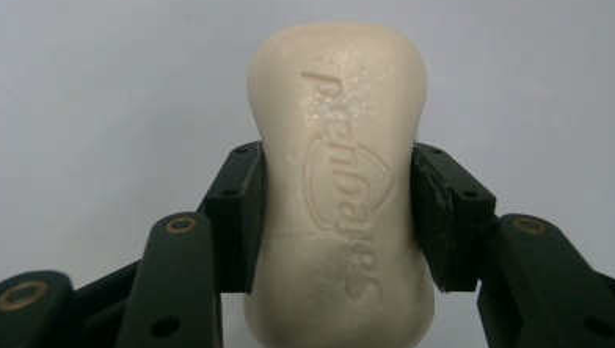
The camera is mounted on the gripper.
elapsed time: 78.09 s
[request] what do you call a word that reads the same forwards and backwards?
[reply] it's called a palindrome.
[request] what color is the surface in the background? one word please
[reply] gray
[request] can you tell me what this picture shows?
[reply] a cream bar of soap with raised lettering is held between two black gripper fingers over a plain pale surface.
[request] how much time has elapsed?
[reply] 78.09 seconds have elapsed.
[request] camera to the cream soap bar at [342, 184] distance pls
Give it in cm. Roughly is fine.
[reply] 9
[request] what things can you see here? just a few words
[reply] a soap bar and black gripper fingers
